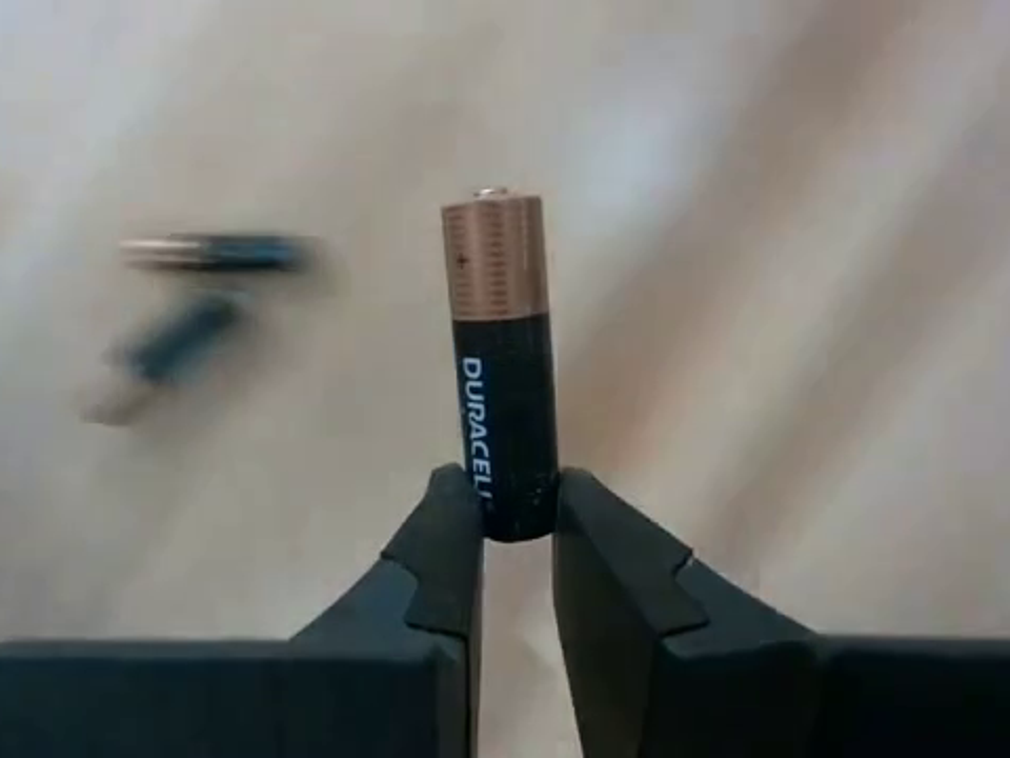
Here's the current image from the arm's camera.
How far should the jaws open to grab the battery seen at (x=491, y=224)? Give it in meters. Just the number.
0.013
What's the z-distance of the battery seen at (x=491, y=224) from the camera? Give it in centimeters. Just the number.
8.9
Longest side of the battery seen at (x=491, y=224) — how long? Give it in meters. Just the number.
0.048
